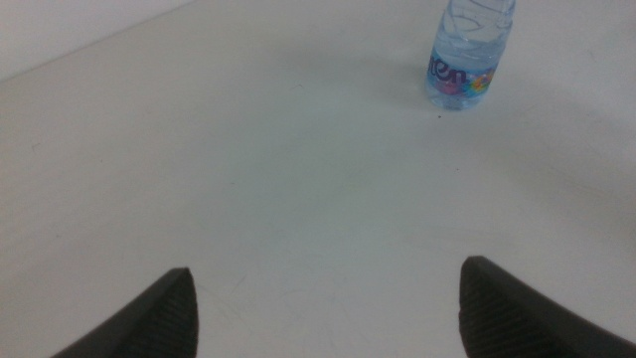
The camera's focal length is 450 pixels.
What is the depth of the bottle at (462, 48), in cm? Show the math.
Real span: about 6.1 cm
Opposite edges: (435, 39), (499, 61)
Apparent span = sqrt((499 - 435)^2 + (61 - 39)^2) = 68 px
Depth = focal length * real span / apparent span = 450 * 6.1 / 68 = 40.4 cm
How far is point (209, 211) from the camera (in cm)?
40.9
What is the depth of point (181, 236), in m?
0.395
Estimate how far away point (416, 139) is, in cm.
45.0
